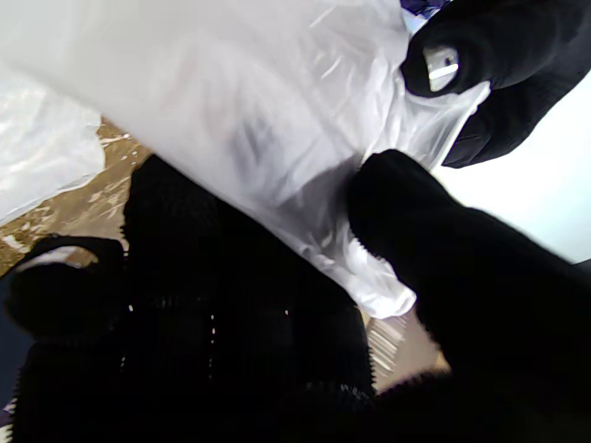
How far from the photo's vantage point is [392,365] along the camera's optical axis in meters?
0.774

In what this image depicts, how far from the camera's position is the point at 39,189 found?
7.95 inches

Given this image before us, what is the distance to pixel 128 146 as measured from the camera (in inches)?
10.63

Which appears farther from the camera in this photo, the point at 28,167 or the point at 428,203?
the point at 28,167

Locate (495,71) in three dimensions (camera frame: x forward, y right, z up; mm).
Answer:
(119, 64, 49)

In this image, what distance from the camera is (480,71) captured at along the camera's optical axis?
117 millimetres

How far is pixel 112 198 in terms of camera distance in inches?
11.95

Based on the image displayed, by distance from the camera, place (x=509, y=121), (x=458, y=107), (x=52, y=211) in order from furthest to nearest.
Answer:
(x=52, y=211)
(x=509, y=121)
(x=458, y=107)

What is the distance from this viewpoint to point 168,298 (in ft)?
0.251

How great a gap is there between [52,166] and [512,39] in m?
0.242

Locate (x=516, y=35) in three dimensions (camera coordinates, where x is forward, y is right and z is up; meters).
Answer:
(0.115, 0.068, 0.058)

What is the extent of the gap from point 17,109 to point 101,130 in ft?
0.238

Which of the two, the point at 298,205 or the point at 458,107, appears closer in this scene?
the point at 298,205

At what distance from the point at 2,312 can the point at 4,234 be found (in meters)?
0.064

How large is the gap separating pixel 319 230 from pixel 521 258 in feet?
0.152

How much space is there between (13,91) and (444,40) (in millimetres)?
186

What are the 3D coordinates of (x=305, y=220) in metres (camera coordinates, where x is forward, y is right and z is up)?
(0.094, 0.002, 0.000)

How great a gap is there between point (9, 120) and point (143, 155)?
0.153m

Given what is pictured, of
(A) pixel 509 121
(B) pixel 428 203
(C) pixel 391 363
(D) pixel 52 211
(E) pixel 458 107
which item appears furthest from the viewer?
(C) pixel 391 363

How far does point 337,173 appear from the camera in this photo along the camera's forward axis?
9.5 cm

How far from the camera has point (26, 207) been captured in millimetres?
201

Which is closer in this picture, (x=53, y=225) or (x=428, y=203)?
(x=428, y=203)

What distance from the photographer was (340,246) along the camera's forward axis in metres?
0.099
